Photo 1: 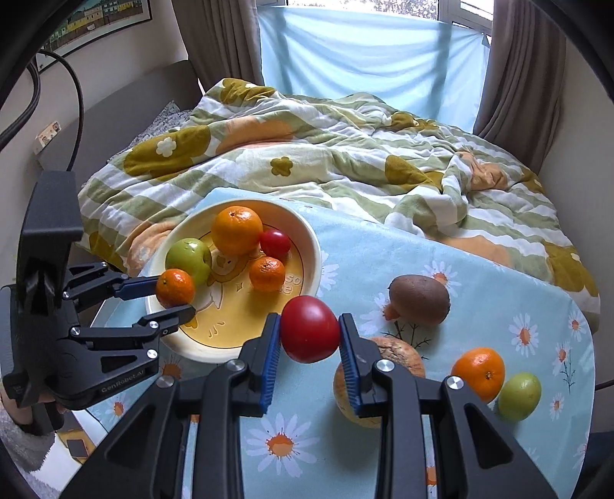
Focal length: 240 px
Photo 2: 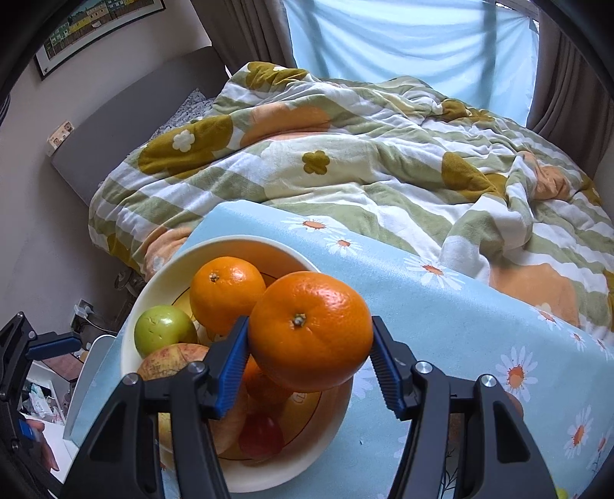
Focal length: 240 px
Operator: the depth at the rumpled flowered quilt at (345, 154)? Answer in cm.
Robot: 50.6
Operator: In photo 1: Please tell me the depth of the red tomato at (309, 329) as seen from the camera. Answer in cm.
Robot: 10.6
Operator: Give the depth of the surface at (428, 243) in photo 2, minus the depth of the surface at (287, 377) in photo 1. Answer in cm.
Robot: 17.5
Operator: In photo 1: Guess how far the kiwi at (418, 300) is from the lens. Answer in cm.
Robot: 20.1
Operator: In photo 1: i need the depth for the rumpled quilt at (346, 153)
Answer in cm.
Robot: 64.2
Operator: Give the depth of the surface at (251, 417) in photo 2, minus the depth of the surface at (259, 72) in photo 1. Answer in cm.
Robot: -89.8
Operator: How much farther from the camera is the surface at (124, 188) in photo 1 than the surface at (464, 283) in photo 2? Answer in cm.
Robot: 41.9
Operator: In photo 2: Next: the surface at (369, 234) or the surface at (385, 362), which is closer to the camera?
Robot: surface at (385, 362)
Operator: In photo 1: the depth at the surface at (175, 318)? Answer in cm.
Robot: 16.3
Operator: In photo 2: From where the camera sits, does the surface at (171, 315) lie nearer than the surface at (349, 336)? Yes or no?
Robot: No
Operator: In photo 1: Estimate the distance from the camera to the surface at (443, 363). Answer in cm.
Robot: 19.1
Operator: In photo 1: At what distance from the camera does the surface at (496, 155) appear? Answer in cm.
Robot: 74.0
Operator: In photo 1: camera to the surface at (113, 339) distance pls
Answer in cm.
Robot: 10.7
